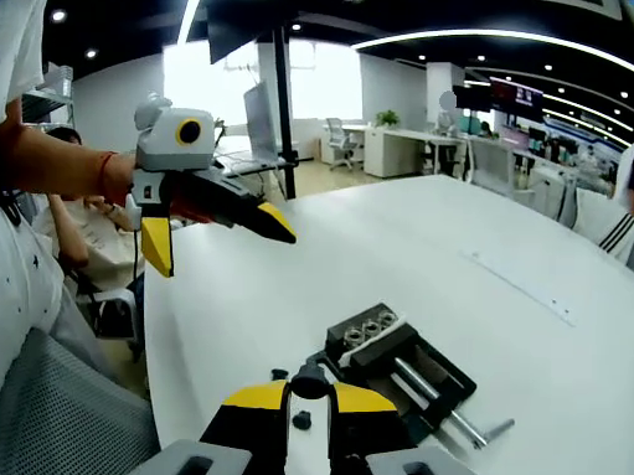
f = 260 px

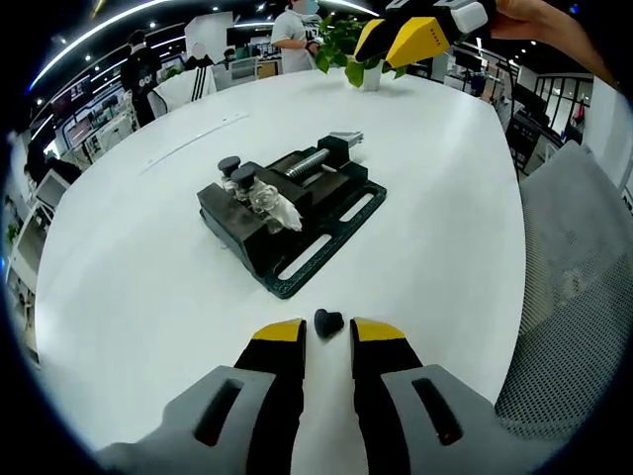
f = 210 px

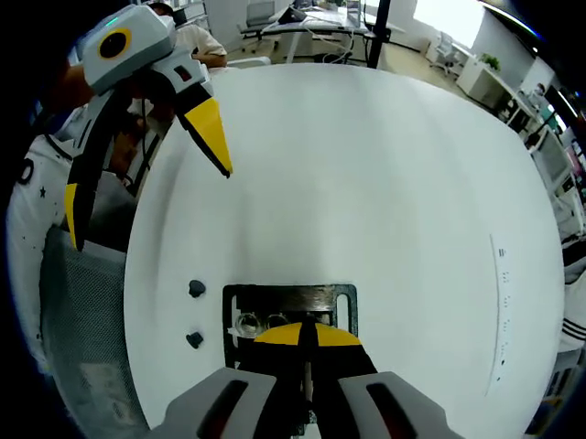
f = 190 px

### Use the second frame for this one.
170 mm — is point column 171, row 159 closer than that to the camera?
No.

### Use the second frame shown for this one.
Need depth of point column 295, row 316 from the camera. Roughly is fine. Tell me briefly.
133 mm.

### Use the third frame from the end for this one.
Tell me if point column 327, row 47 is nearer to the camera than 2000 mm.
No.

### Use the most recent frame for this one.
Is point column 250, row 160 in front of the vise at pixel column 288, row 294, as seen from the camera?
No.

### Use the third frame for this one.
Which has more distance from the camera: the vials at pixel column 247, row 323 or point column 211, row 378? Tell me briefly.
The vials at pixel column 247, row 323 is further.

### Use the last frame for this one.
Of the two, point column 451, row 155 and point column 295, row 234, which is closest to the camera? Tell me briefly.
That would be point column 295, row 234.

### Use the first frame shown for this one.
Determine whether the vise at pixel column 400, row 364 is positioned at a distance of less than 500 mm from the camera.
Yes.

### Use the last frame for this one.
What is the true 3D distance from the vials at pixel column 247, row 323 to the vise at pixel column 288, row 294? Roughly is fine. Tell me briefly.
About 41 mm.

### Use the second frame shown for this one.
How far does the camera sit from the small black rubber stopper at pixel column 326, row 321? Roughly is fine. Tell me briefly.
117 mm or so.

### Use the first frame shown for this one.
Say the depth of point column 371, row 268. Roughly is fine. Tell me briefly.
Roughly 447 mm.

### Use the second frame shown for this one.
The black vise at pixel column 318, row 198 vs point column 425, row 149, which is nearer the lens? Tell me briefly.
The black vise at pixel column 318, row 198 is closer.

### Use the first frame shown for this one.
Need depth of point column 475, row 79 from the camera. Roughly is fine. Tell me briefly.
It's about 4292 mm away.

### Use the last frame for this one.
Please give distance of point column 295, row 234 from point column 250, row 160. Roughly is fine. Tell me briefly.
Best guess: 123 mm.

